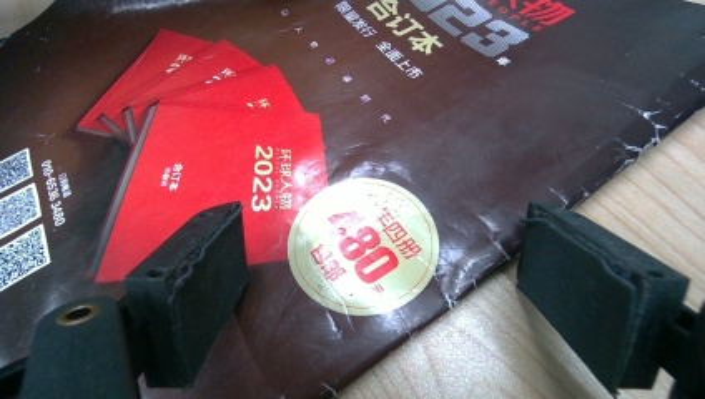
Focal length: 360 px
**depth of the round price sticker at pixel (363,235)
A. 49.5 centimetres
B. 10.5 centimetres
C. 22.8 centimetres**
B.

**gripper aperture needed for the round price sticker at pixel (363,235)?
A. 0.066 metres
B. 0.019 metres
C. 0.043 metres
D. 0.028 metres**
C.

